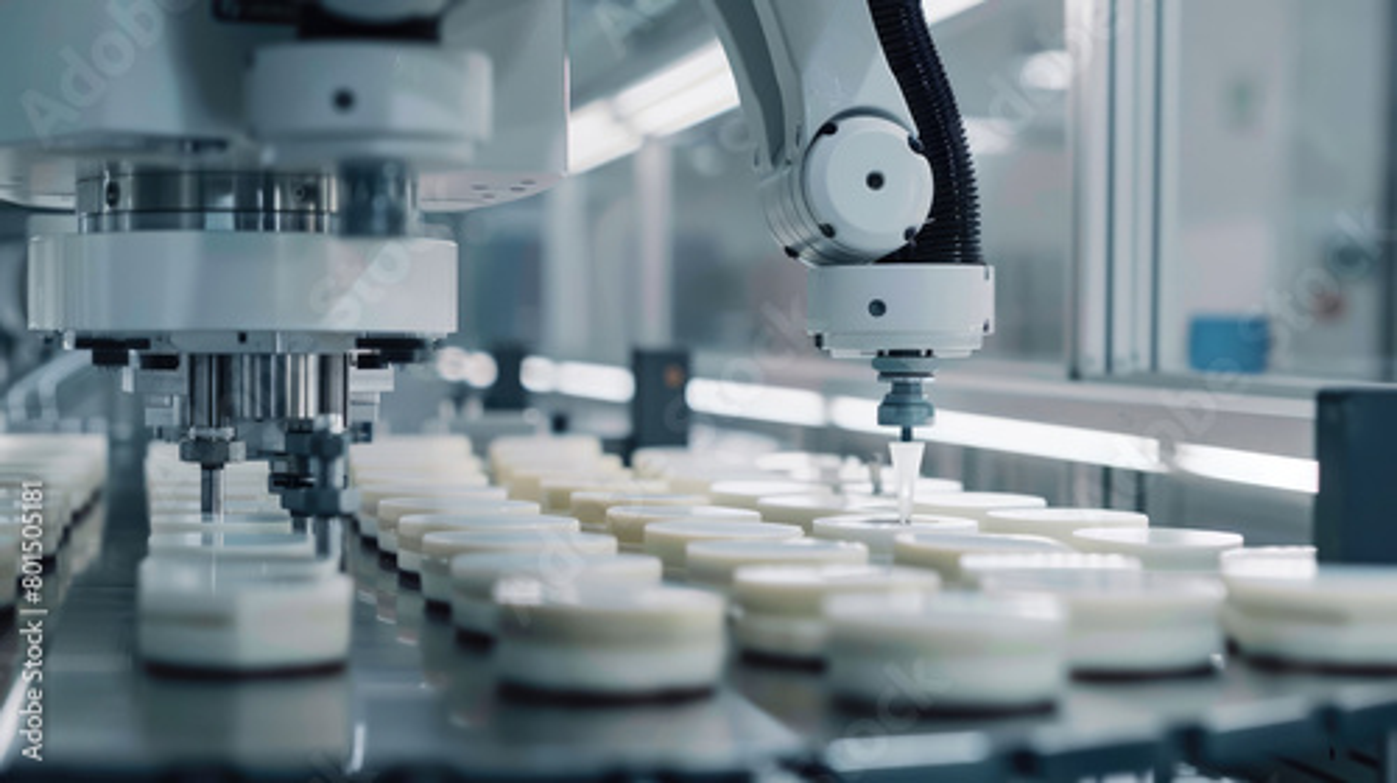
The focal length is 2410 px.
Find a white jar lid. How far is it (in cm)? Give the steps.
Position in the image: (948, 622)
Endpoints: (825, 619), (1065, 627)
Size in pixels = √((1065 − 825)² + (627 − 619)²) = 240 px
Physical size ≈ 7.9 cm
Distance = focal length × physical size ÷ size in pixels = 2410 × 7.9 ÷ 240 = 79.3 cm
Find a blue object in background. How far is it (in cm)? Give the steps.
Position in the image: (1227, 342)
Endpoints: (1188, 345), (1269, 342)
Size in pixels = √((1269 − 1188)² + (345 − 342)²) = 81 px
Physical size ≈ 10.6 cm
Distance = focal length × physical size ÷ size in pixels = 2410 × 10.6 ÷ 81 = 315.4 cm
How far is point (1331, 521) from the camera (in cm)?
94.3
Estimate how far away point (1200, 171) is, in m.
3.794
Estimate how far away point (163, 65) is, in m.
0.905
